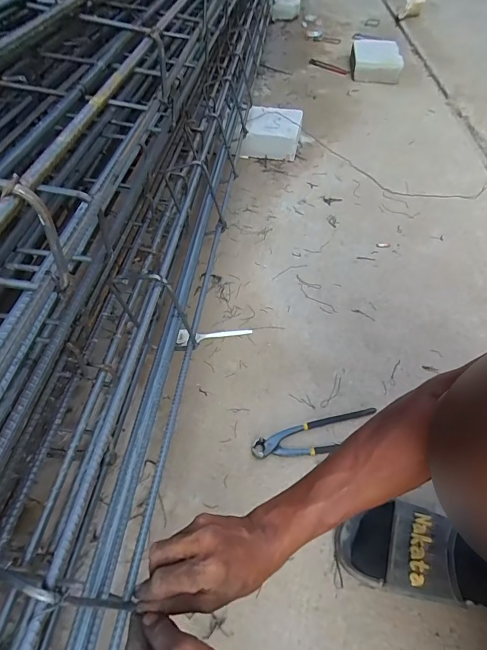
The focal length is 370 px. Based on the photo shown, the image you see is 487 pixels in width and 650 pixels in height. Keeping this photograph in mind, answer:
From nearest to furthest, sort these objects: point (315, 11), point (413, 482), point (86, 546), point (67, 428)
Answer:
1. point (413, 482)
2. point (86, 546)
3. point (67, 428)
4. point (315, 11)

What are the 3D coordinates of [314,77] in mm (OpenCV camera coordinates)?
(282, -976, 1476)

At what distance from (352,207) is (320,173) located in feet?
0.546

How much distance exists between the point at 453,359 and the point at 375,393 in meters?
0.172

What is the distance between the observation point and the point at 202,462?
567 mm

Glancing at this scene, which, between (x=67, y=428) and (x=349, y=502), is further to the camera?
(x=67, y=428)

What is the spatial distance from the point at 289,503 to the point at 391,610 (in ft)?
0.763

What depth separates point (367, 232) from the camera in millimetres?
910

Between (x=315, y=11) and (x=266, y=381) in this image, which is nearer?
(x=266, y=381)

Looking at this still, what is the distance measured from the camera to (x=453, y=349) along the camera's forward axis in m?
0.693

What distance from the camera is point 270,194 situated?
1.004 meters

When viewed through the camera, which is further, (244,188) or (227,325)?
(244,188)

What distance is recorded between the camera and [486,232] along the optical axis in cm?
89.4

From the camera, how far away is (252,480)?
553 millimetres

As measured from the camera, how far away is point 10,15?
484 millimetres

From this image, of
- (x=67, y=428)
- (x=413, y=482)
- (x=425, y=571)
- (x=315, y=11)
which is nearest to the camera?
(x=413, y=482)

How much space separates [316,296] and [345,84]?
1.111 metres

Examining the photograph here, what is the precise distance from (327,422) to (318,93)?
130.0cm

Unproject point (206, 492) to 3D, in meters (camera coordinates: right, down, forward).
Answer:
(-0.054, 0.244, 0.543)

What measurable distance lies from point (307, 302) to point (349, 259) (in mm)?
170

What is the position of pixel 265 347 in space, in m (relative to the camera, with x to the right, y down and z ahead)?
(0.040, 0.041, 0.696)

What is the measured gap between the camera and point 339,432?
0.596 m

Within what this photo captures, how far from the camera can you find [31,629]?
0.226 m
